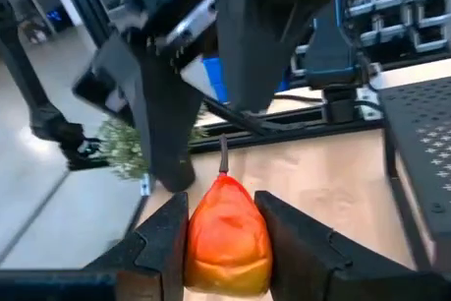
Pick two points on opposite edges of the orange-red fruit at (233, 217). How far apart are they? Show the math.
Physical size ≈ 2.1 cm
Endpoints: (192, 214), (265, 220)
Apparent size = √((265 − 192)² + (220 − 214)²) = 73 px
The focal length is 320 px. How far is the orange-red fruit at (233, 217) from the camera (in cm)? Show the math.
Distance = focal length × physical size / apparent size = 320 × 2.1 / 73 = 9.2 cm
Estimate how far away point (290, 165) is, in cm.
54.4
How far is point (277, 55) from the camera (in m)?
0.120
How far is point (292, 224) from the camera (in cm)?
7.7
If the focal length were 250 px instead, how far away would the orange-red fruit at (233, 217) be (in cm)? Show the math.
Distance = focal length × physical size / apparent size = 250 × 2.1 / 73 = 7.2 cm
